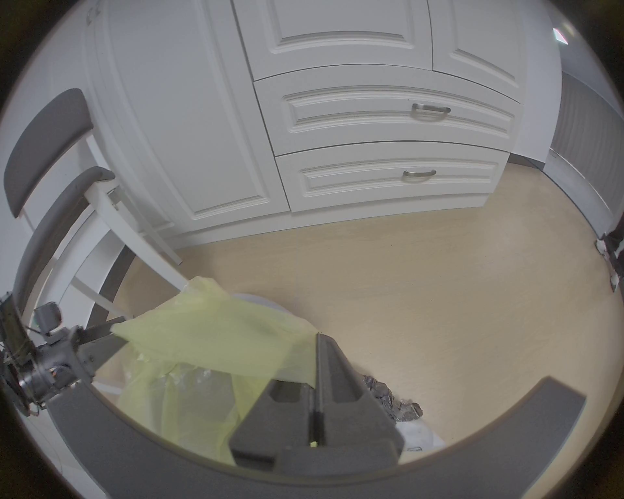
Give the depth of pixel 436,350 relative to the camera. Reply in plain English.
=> Relative to the camera, pixel 436,350 sits at a depth of 278 millimeters.
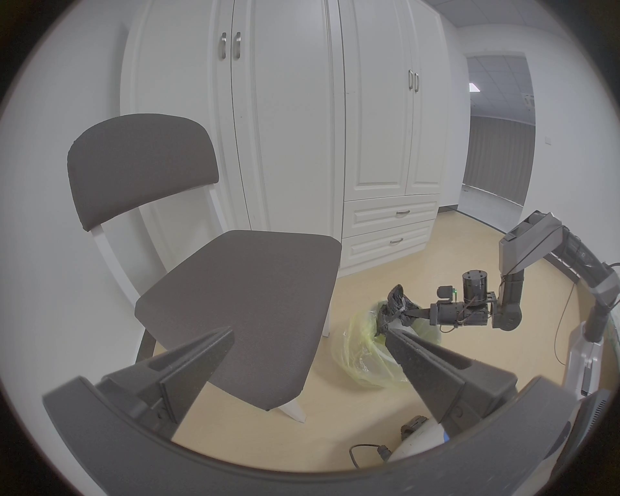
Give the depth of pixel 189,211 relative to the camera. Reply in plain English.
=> Relative to the camera, pixel 189,211 sits at a depth of 501 millimeters.
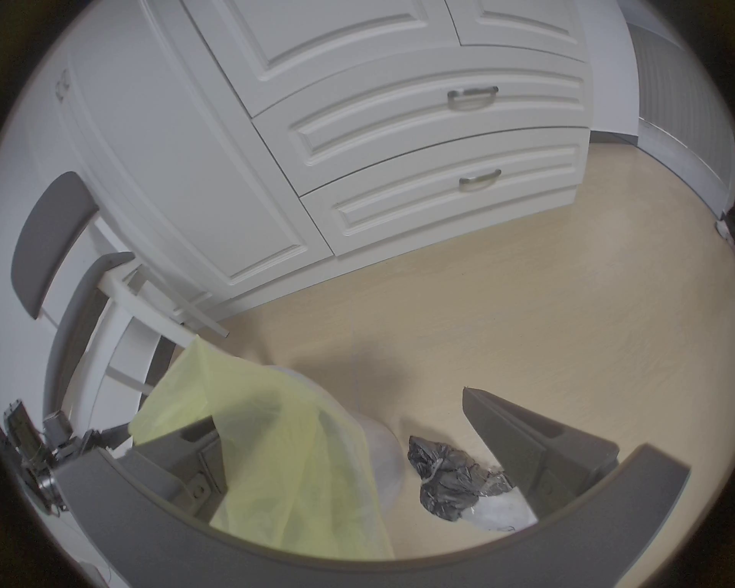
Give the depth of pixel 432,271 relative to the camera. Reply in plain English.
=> Relative to the camera, pixel 432,271 sits at a depth of 483 millimeters.
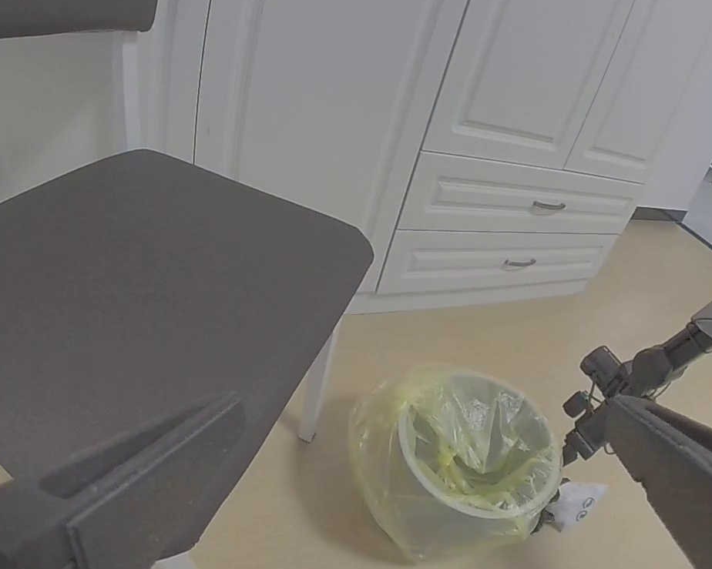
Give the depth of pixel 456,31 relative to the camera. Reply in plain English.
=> Relative to the camera, pixel 456,31 sits at a depth of 572 millimeters.
